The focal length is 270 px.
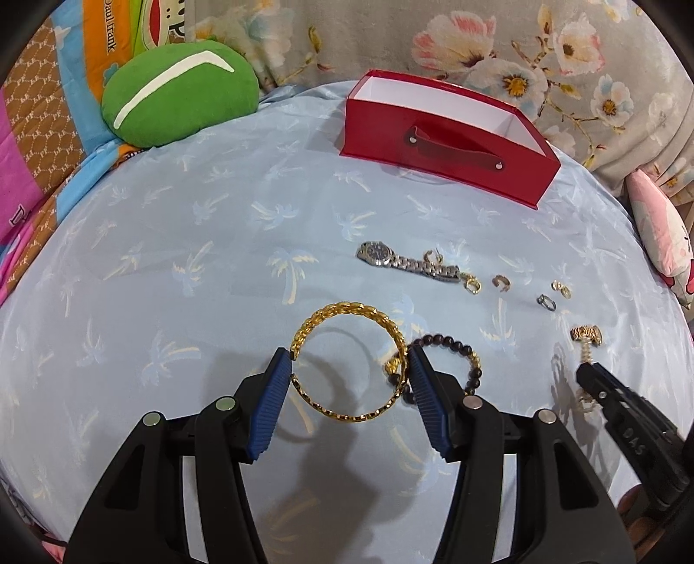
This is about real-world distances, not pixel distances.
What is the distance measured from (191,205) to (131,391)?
20.8 centimetres

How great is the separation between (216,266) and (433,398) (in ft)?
0.64

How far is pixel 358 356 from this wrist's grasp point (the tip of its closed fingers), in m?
0.04

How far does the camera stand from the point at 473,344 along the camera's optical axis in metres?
0.18

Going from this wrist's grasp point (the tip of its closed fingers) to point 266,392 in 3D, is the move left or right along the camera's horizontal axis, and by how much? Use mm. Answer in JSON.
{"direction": "left", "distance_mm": 27}

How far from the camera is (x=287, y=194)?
0.913 feet

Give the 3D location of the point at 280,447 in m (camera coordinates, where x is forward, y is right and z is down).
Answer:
(0.130, -0.039, 0.095)

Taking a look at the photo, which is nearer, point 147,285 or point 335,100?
point 147,285

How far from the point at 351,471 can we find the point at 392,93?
0.61 meters

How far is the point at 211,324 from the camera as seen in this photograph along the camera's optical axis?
173mm

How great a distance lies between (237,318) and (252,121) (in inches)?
16.00

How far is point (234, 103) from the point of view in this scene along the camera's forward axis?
421mm

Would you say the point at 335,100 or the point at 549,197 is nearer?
the point at 549,197

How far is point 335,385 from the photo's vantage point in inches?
6.18

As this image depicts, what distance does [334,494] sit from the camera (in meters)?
0.11

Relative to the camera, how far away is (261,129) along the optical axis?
1.306 feet

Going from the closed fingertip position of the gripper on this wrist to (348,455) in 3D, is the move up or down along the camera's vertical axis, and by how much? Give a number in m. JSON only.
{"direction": "down", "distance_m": 0.065}

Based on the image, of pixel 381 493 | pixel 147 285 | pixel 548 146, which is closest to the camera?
pixel 381 493

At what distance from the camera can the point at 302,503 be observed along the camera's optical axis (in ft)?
0.36

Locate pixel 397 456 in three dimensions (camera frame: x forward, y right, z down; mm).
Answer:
(131, 30, 103)

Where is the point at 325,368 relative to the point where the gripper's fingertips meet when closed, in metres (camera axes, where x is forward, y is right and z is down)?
(0.033, -0.014, 0.020)

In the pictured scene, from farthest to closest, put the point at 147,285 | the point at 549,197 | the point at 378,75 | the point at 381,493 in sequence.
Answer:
the point at 378,75 > the point at 549,197 > the point at 147,285 > the point at 381,493

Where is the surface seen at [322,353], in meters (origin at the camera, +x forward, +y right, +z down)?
(0.169, -0.016, 0.047)

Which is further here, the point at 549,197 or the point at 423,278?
the point at 549,197

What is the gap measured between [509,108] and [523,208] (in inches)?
10.70

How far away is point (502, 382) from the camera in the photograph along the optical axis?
6.41 inches

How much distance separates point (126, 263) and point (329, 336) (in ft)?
0.70
